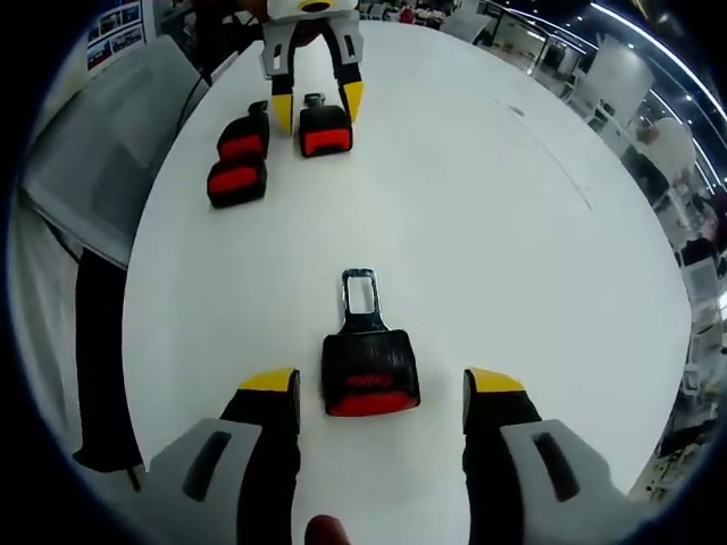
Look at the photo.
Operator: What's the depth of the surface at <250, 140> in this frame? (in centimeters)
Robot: 18.0 cm.
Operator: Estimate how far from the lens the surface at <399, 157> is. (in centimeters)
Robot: 24.5 cm.
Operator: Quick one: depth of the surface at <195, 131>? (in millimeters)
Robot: 251 mm.
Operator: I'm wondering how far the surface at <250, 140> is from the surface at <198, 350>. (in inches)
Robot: 7.3 in.
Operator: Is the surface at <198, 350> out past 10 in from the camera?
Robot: No.
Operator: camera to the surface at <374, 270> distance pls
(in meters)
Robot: 0.177 m.
